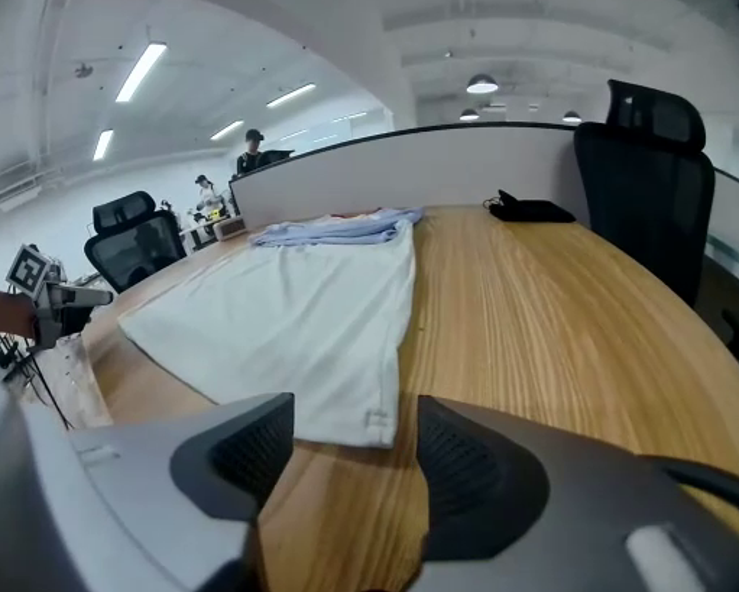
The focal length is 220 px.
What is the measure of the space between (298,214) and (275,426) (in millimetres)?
902

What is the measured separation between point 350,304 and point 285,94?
17.979ft

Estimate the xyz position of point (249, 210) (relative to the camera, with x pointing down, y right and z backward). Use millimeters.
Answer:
(-403, -561, -904)

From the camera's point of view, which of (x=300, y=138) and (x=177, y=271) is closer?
(x=177, y=271)

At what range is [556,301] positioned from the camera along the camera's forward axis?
7.39 inches

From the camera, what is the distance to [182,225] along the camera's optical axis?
3570 millimetres

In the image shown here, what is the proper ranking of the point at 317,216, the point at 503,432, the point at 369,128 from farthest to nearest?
the point at 369,128, the point at 317,216, the point at 503,432

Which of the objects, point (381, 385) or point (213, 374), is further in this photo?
point (213, 374)

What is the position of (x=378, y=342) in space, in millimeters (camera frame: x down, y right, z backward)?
(37, 7, -174)

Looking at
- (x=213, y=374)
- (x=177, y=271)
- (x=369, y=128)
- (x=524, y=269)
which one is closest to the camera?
(x=213, y=374)

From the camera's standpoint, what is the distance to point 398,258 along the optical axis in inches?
12.11

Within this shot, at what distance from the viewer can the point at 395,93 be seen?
11.132 ft

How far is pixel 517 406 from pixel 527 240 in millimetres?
322

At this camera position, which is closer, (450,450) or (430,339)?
(450,450)

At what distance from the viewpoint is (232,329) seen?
0.217 meters

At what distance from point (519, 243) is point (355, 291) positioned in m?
0.286

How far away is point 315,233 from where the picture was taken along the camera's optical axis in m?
0.475

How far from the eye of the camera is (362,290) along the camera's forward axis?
0.248 meters

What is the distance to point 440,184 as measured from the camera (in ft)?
2.102

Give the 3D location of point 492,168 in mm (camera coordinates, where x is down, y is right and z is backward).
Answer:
(-381, 377, -565)

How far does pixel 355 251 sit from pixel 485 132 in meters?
0.563

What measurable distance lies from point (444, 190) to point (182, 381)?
30.18 inches

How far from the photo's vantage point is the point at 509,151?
520 mm
